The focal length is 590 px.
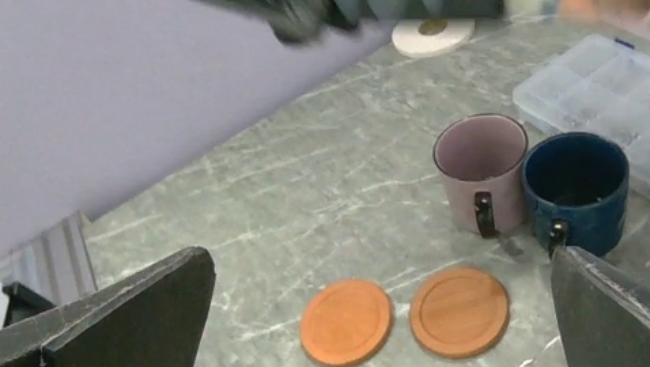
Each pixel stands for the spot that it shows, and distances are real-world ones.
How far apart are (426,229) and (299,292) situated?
0.14 m

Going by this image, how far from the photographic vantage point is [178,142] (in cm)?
83.3

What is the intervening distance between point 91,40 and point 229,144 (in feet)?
0.68

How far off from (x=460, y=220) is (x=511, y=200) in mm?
64

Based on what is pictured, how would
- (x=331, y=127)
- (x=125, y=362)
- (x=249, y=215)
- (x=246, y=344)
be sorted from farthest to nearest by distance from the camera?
(x=331, y=127)
(x=249, y=215)
(x=246, y=344)
(x=125, y=362)

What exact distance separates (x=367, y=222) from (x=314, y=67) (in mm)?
314

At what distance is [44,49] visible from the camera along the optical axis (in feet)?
2.30

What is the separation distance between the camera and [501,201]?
0.52 metres

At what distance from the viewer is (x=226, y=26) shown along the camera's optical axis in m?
0.78

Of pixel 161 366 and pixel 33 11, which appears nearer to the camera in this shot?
pixel 161 366

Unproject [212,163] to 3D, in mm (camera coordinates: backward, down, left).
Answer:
(-809, -26, 145)

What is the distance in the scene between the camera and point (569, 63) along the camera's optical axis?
64.0cm

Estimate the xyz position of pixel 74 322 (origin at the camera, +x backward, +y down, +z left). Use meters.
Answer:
(-0.100, 0.022, 0.040)

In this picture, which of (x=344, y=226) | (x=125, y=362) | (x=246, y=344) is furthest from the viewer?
(x=344, y=226)

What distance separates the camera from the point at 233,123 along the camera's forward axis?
0.85 metres

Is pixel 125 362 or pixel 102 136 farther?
pixel 102 136

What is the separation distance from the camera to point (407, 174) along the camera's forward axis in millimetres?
667

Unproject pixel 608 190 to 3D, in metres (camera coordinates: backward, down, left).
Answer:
(-0.515, 0.007, -0.261)

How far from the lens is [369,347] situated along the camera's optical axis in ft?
1.73

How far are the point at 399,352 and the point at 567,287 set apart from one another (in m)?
0.42

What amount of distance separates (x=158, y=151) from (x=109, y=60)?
0.461ft

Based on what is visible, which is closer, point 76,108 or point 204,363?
point 204,363

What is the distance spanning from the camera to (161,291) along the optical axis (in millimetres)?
124
